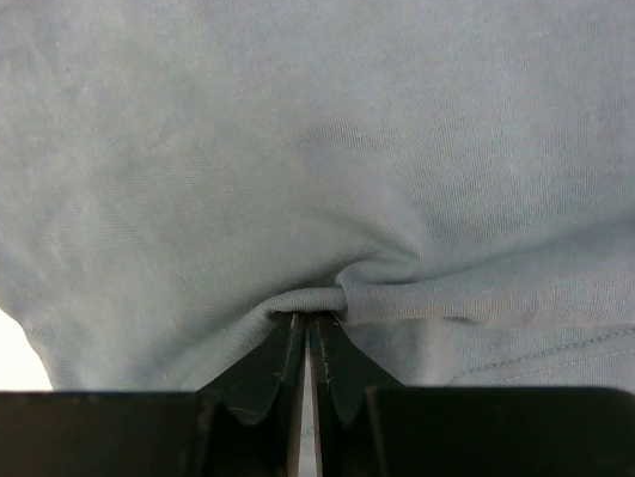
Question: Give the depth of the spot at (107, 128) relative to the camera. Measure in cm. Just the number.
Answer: 12.6

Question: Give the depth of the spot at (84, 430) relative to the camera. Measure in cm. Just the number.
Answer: 3.1

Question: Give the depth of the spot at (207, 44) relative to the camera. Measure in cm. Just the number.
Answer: 11.9

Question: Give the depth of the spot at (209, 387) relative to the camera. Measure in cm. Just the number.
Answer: 8.3

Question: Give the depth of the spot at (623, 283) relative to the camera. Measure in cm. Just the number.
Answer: 13.7

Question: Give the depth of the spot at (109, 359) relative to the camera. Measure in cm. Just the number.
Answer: 15.0

